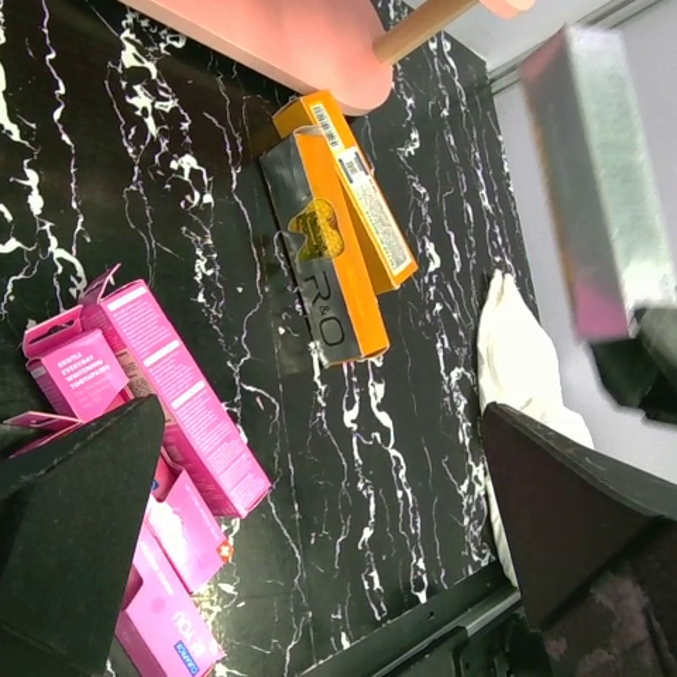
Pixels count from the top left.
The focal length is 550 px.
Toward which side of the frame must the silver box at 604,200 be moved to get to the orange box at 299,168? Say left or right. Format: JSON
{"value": "left"}

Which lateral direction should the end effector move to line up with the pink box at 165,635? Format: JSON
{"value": "left"}

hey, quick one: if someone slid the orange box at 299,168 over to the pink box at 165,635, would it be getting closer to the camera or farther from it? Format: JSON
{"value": "closer"}

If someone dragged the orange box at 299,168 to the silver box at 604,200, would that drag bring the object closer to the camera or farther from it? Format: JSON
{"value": "closer"}

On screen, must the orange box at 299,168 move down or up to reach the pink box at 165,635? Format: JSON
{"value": "down"}

